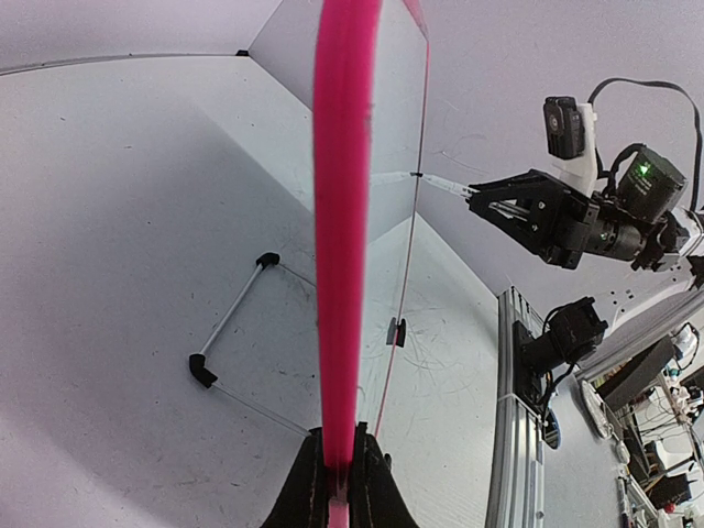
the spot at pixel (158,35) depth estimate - 460 millimeters
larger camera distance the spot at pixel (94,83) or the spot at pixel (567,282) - the spot at pixel (567,282)
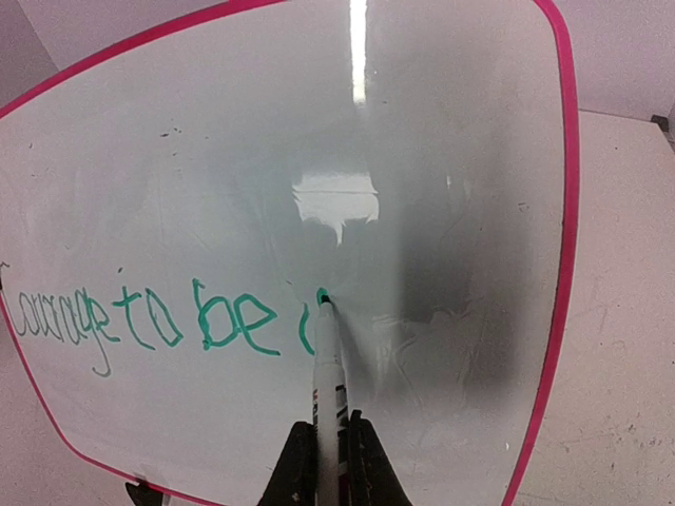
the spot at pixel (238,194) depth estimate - 131 millimeters
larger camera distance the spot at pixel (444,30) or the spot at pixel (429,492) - the spot at pixel (429,492)
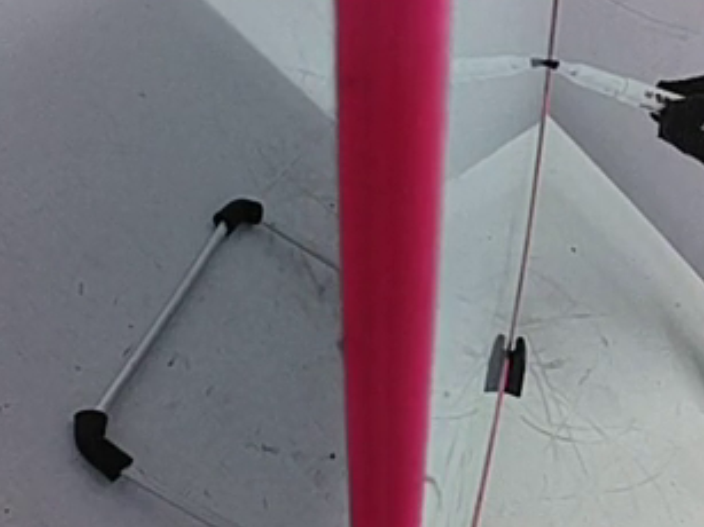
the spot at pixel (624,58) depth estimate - 658 millimeters
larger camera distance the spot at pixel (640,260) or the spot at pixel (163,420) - the spot at pixel (640,260)
